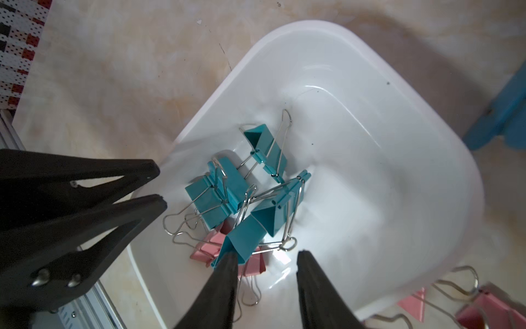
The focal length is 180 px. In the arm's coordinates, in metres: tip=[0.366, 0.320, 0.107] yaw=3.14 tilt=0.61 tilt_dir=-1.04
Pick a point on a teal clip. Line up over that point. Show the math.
Teal clip: at (244, 236)
Where the gripper would land: (296, 222)
Offset right in the picture ≈ -0.036 m
Offset up in the picture ≈ -0.005 m
Picture right, in the arm's axes = (cos(yaw), sin(yaw)) = (cos(3.14), sin(3.14)) = (-1.000, 0.002)
Picture up, in the arm's axes = (-sin(yaw), cos(yaw)) = (-0.002, -1.000)
Move = offset right * picture right + offset up * picture up = -0.036 * (-1.000, 0.002) + (-0.005) * (-0.002, -1.000) = (0.036, 0.005) m
Target = tip + move = (0.366, 0.320) + (0.036, 0.005) = (0.402, 0.325) m
Length of the move = sqrt(0.036^2 + 0.005^2) = 0.036 m
Lined up already (within 0.02 m)? 0.036 >= 0.02, so no
